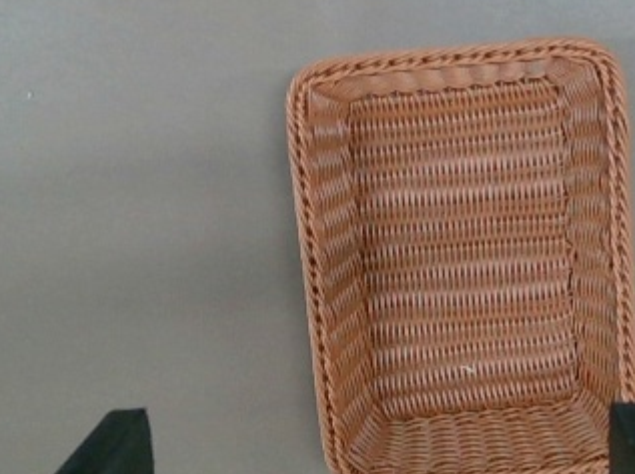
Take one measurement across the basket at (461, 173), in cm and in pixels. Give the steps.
Actual size ≈ 24.2 cm
Opposite edges: (305, 282), (630, 253)
Size in the image = √((630 − 305)² + (282 − 253)²) = 326 px
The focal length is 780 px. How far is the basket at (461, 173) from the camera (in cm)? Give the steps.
Distance from the camera = focal length × actual size / size in the image = 780 × 24.2 / 326 = 57.9 cm
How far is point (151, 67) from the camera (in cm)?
62.4
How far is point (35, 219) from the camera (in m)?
0.645
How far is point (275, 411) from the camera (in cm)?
66.0
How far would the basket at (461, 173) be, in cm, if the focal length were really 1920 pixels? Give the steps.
Distance from the camera = focal length × actual size / size in the image = 1920 × 24.2 / 326 = 142.5 cm
